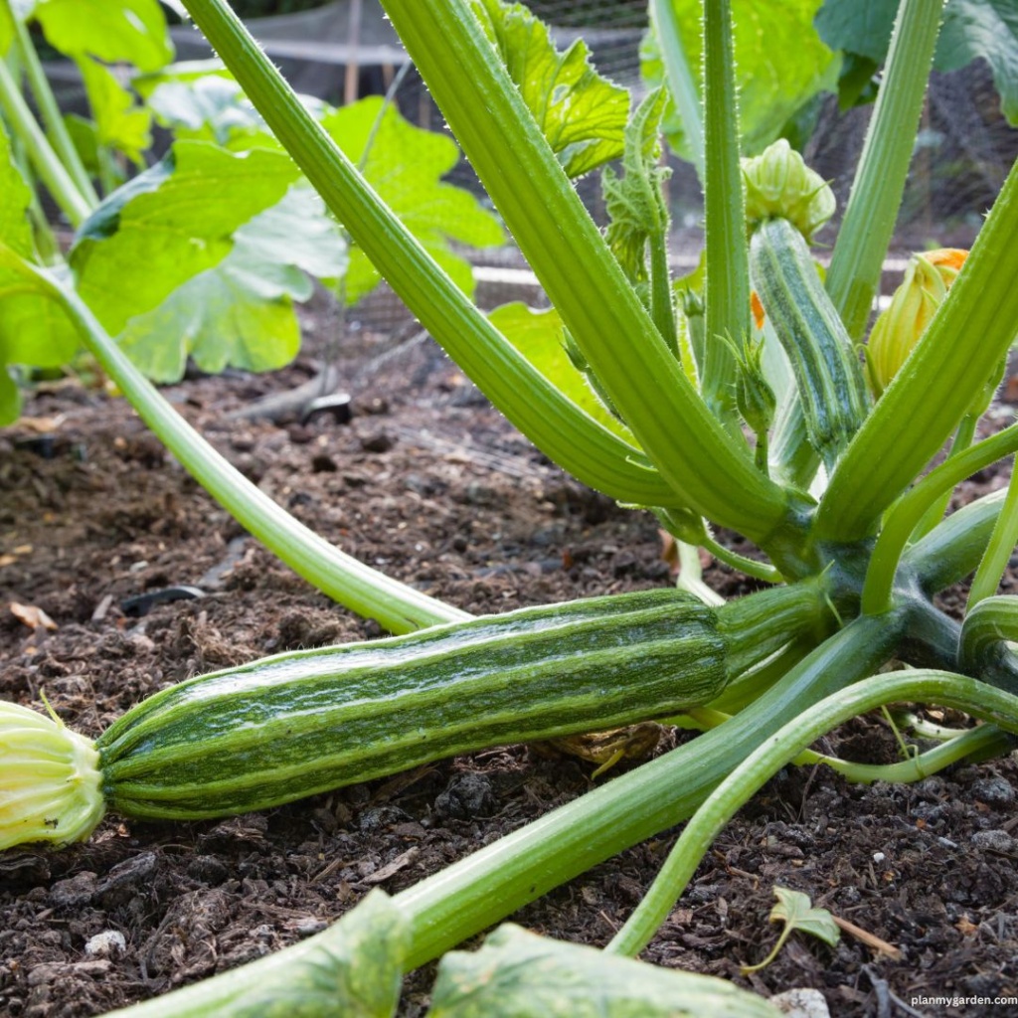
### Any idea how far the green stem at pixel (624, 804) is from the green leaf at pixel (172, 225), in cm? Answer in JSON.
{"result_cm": 48}

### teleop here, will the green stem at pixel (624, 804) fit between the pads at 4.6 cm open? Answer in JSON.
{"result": true}

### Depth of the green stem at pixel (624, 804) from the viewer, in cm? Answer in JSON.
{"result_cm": 54}

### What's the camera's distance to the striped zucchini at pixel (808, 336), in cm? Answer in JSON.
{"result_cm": 64}

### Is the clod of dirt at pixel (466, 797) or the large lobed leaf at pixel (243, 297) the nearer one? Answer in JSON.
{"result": "clod of dirt"}

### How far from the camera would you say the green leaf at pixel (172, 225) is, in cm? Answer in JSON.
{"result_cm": 90}

